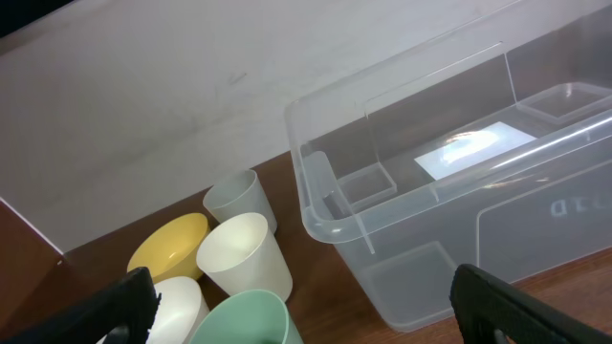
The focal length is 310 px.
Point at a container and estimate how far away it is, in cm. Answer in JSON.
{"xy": [451, 144], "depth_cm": 41.0}
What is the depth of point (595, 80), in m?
0.38
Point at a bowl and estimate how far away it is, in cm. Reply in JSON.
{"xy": [166, 252], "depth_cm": 45.3}
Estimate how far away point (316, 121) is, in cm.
39.8
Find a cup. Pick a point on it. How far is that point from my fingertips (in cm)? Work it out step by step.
Where the fingertips would meet: at (304, 282), depth ≈ 9.5 cm
Cup: at (251, 268), depth ≈ 26.8 cm
Ahead = object depth − fingertip depth = 26.8 − 9.5 = 17.3 cm
Right of the fingertips ≈ -4.7 cm
Down from the fingertips ≈ 4.9 cm
Distance = √(ahead² + right² + down²) = √(17.3² + (-4.7)² + 4.9²) = 18.6 cm
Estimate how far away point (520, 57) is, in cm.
39.7
